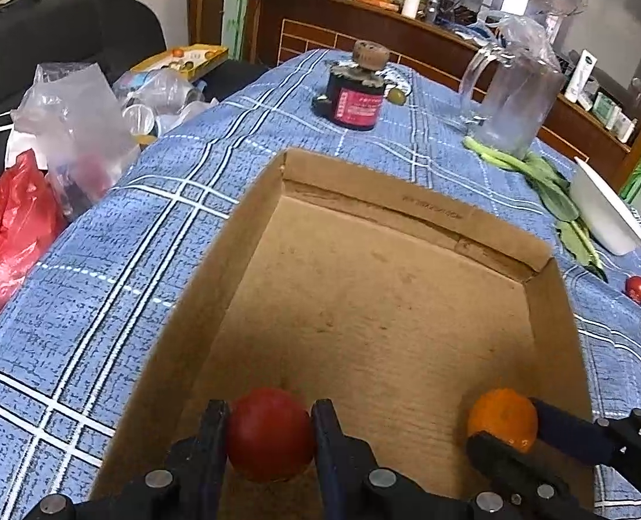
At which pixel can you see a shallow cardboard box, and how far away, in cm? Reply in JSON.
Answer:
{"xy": [389, 298], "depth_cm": 20.0}

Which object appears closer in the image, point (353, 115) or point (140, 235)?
point (140, 235)

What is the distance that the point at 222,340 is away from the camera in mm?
159

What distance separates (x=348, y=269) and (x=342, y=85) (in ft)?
0.672

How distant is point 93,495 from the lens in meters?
0.073

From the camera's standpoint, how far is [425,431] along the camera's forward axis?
150 millimetres

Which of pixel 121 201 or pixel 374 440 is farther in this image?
pixel 121 201

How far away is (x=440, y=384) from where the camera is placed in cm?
16.9

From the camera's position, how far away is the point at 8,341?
0.392ft

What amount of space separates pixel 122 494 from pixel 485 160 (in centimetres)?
43.8

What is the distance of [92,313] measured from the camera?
0.471 feet

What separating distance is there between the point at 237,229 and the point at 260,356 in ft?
0.207

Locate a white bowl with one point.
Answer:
[607,217]

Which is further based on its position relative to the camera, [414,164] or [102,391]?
[414,164]

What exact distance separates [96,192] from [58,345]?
508 mm

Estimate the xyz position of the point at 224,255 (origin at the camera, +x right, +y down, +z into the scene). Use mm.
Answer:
(-44, -2, 160)

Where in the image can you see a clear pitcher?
(514,95)

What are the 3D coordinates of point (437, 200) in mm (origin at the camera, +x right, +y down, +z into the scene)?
(76, -40, 221)

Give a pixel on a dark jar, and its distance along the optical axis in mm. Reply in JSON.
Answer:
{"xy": [357, 95], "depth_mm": 317}

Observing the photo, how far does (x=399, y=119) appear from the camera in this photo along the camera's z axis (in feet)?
1.291

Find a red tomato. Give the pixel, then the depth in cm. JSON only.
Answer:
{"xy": [271, 435], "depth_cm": 9.4}

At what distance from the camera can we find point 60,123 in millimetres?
426
